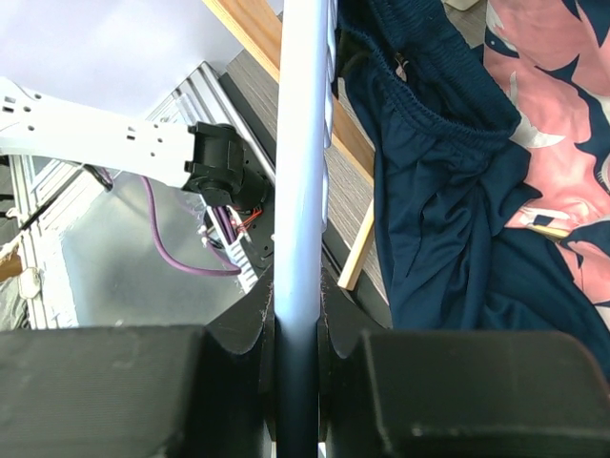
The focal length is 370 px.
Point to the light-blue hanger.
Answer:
(303, 143)

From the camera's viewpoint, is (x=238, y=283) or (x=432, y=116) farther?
(x=238, y=283)

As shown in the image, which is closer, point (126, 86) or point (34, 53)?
point (34, 53)

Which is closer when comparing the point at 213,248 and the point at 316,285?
the point at 316,285

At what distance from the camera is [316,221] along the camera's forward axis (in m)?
0.10

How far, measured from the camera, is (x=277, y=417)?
0.09 m

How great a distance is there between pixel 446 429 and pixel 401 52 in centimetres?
32.7

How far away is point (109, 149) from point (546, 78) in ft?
1.44

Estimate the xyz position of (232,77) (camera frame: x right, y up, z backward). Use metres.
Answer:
(-0.132, 0.266, -0.657)

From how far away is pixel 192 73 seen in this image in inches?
27.85

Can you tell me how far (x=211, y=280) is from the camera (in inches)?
22.33

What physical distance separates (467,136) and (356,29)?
138 millimetres

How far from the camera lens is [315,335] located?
0.09 metres

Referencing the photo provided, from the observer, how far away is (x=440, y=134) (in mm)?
335

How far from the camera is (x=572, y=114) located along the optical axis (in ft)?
1.16

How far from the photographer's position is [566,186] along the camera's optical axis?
365mm

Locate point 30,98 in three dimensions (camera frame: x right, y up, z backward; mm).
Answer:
(-261, 123, -350)

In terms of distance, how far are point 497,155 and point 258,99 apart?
15.35 inches
